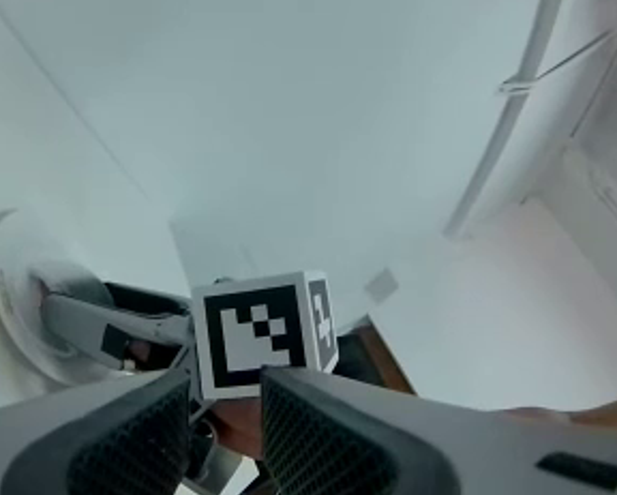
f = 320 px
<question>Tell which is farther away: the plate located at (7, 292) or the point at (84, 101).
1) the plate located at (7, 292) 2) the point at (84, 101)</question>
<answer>2)</answer>
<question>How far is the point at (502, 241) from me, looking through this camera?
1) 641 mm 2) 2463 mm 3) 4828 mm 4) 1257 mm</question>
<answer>2)</answer>
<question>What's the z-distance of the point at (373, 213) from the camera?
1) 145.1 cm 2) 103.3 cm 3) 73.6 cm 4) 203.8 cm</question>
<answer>1)</answer>
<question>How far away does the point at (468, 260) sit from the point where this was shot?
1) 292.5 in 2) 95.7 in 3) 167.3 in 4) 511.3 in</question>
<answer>2)</answer>
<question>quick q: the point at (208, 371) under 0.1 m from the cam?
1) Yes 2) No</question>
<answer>2)</answer>
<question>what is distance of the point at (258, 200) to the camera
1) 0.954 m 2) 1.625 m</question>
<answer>1)</answer>
